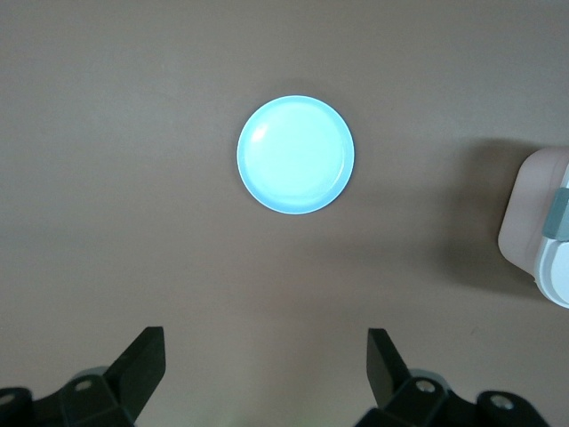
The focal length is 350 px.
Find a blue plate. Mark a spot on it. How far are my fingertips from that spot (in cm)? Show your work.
Where the fingertips would meet: at (265, 347), depth ≈ 16.4 cm
Blue plate: at (295, 147), depth ≈ 55.9 cm
Ahead = object depth - fingertip depth = 55.9 - 16.4 = 39.5 cm
Right of the fingertips ≈ 2.4 cm
Down from the fingertips ≈ -17.6 cm
Distance = √(ahead² + right² + down²) = √(39.5² + 2.4² + (-17.6)²) = 43.3 cm
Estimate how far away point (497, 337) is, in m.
0.623
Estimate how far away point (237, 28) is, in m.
0.529
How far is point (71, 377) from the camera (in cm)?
64.4
